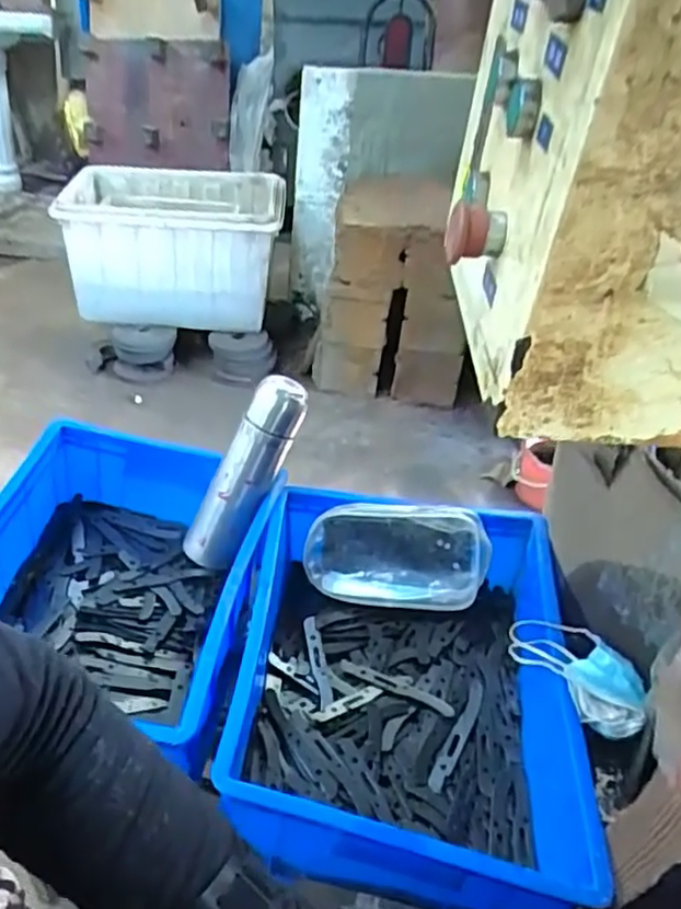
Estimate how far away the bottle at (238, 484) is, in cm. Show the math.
Endpoints: (293, 378), (200, 567)
Physical span ≈ 24.0 cm
Span in pixels = √((293 − 200)² + (567 − 378)²) = 211 px
Focal length ≈ 700 px
Distance from the camera = focal length × physical span / span in pixels = 700 × 24.0 / 211 = 79.6 cm
